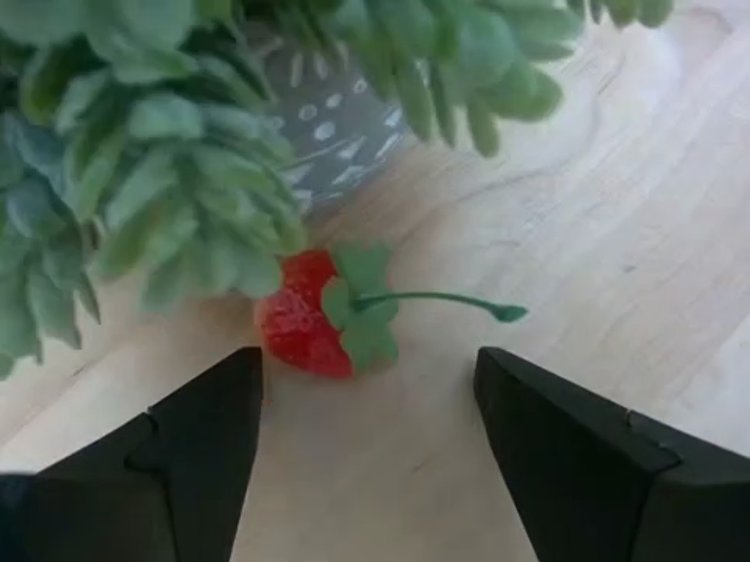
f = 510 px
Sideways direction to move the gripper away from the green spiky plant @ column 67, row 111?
right
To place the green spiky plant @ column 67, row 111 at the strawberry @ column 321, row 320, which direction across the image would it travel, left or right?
right
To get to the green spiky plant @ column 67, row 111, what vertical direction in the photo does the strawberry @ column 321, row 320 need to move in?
up
